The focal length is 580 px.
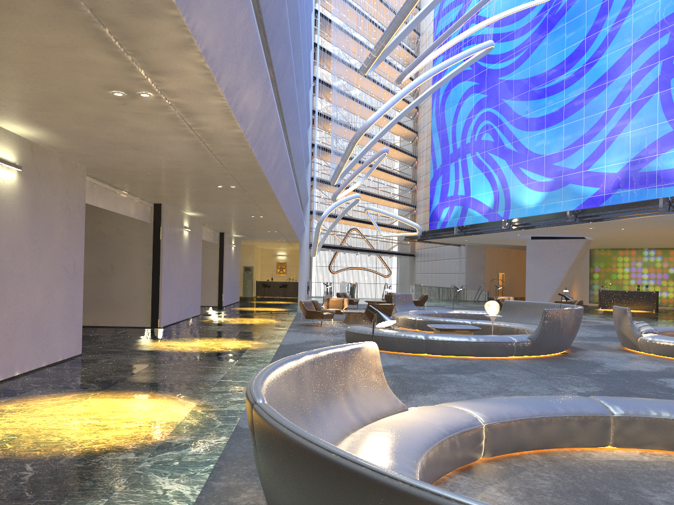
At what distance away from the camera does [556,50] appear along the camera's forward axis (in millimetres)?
29816

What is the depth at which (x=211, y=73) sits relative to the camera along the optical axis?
18.3ft

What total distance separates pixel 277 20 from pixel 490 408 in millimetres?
8769

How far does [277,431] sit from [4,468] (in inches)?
136

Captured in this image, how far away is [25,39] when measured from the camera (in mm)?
4827

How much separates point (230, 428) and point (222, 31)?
379 centimetres

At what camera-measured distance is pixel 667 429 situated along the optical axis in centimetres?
521

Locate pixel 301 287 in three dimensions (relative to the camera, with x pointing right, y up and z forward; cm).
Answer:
(-196, -85, 3240)

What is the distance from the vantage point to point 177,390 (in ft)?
25.1

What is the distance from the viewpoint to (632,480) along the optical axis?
455cm

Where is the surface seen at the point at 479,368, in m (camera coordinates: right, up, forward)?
(2.46, -1.66, 10.06)

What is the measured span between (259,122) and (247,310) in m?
17.1

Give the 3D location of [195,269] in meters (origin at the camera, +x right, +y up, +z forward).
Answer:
(-4.96, 0.11, 20.39)

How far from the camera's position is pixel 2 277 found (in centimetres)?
793

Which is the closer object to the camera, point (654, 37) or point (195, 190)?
point (195, 190)

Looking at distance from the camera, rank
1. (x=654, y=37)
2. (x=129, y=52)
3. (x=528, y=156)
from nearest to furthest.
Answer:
(x=129, y=52) → (x=654, y=37) → (x=528, y=156)

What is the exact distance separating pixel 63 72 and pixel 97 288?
11371mm

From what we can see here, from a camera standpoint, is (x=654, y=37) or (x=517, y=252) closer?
(x=654, y=37)

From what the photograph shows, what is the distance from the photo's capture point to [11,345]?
8.20 meters

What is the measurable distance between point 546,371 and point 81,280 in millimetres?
8371

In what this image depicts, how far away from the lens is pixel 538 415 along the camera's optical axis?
5149 millimetres

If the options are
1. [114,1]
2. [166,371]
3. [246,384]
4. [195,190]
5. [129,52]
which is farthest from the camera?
[195,190]

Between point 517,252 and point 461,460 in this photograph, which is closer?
point 461,460
